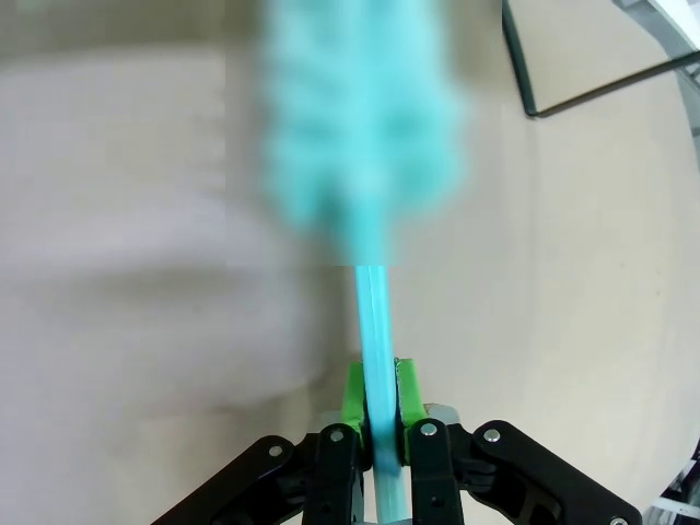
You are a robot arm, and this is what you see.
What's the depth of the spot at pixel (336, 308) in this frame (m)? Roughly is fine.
The spot at pixel (336, 308) has a depth from the camera of 0.17 metres.

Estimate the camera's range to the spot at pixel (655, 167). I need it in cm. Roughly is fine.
From the lens, the spot at pixel (655, 167) is about 31 centimetres away.

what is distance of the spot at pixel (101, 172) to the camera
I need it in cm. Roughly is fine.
The estimated depth of the spot at pixel (101, 172) from the camera is 13 centimetres.

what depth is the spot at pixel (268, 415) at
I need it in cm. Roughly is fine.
The range from the camera to the spot at pixel (268, 415) is 15 centimetres.

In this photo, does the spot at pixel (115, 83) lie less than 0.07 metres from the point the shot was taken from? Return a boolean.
False

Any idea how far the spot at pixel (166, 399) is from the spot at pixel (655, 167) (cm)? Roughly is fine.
The distance of the spot at pixel (166, 399) from the spot at pixel (655, 167) is about 45 centimetres.

